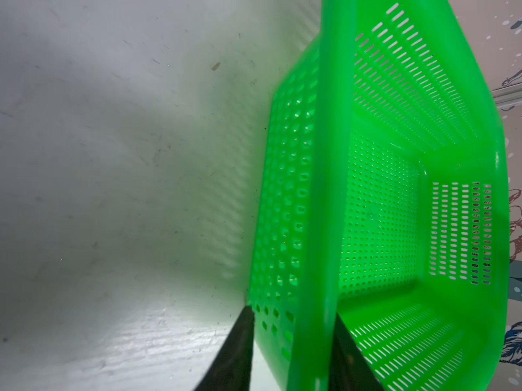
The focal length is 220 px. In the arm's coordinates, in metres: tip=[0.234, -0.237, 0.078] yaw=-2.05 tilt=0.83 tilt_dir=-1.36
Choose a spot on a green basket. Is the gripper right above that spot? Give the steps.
Green basket: pixel (380, 243)
Spot straight below the gripper: (217, 274)
Offset right in the picture ≈ 0.203 m
Offset up in the picture ≈ -0.007 m (measured parallel to the ground, though from here the point appears above the landing spot)
Picture right, in the arm's axes = (cos(yaw), sin(yaw)) = (cos(-2.05), sin(-2.05)) = (-0.461, -0.887)
Picture up, in the arm's axes = (-sin(yaw), cos(yaw)) = (0.887, -0.461)
Move = offset right × picture right + offset up × picture up = 0.203 × (-0.461, -0.887) + (-0.007) × (0.887, -0.461) = (-0.100, -0.177) m
Goal = tip + move = (0.234, -0.237) + (-0.100, -0.177) = (0.134, -0.414) m
Length of the move = √((-0.100)² + (-0.177)²) = 0.203 m
Lined up (within 0.02 m)? 0.203 ≥ 0.02, so no
